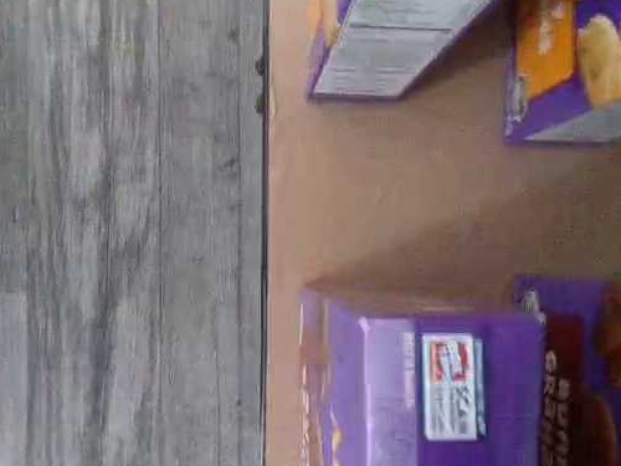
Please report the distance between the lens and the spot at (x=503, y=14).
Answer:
15.4 inches.
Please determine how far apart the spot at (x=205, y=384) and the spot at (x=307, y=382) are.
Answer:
5.6 inches.
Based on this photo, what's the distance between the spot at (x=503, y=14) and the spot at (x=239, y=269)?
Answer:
8.0 inches.
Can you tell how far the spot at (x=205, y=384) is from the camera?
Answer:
17.5 inches.
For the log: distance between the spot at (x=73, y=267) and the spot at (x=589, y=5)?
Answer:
12.0 inches.
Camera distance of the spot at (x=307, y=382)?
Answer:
12.6 inches.
